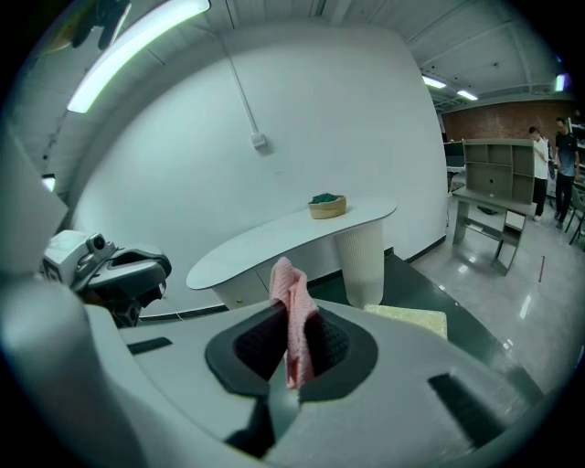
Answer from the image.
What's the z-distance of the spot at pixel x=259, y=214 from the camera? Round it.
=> 103 cm
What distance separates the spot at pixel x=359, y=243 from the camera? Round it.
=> 67 cm
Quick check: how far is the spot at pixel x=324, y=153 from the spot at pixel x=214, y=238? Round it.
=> 111 cm
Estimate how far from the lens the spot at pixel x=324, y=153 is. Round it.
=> 94 cm
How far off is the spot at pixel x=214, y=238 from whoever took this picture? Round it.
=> 106 cm
